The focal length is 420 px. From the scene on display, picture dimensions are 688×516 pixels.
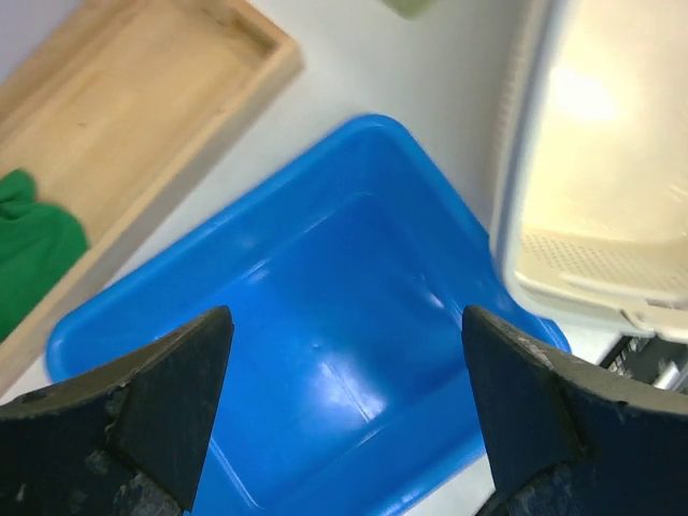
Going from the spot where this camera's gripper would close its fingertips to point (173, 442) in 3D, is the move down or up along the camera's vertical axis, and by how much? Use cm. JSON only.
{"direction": "down", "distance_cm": 2.5}

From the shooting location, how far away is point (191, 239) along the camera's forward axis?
38.0cm

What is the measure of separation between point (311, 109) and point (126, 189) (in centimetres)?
24.8

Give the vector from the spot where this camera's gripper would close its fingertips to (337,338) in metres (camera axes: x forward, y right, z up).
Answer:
(0.332, -0.013, -0.074)

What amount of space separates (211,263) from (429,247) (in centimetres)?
24.1

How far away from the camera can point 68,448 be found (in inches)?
2.46

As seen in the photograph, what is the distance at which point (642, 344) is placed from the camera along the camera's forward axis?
474 mm

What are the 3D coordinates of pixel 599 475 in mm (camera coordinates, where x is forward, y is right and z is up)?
(67, 40, -35)

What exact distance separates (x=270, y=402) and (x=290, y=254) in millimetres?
171

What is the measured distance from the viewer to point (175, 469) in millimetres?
100

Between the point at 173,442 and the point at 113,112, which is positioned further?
the point at 113,112

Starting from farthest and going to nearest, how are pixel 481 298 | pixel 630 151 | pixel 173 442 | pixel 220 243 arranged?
pixel 630 151
pixel 481 298
pixel 220 243
pixel 173 442

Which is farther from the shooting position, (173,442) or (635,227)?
(635,227)

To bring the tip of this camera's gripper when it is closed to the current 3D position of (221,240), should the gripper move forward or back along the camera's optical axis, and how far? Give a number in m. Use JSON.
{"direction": "forward", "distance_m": 0.256}

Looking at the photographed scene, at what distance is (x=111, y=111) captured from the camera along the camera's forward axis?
0.523 metres

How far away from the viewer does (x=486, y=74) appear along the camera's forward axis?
1.705 feet

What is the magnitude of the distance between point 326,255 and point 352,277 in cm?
4.0

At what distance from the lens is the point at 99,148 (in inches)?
20.38

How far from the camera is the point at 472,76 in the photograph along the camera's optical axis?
52.0 centimetres

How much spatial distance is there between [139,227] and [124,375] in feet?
1.451

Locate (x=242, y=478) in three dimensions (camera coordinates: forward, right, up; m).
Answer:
(0.465, -0.121, -0.248)

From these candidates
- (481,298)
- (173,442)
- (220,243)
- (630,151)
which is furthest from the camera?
(630,151)

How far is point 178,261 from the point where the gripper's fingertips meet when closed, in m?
0.282

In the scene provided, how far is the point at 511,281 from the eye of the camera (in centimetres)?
30.6

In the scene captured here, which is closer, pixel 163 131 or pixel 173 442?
pixel 173 442

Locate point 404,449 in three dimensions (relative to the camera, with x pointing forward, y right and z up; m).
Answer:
(0.407, 0.053, -0.188)

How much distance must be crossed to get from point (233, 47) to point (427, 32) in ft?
0.809
